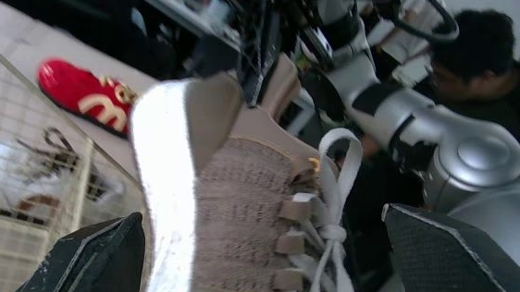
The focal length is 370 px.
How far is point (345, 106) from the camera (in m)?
0.371
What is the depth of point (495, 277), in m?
0.063
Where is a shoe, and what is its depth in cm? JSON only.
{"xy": [104, 101], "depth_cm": 47.8}
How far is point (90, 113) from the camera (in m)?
0.482
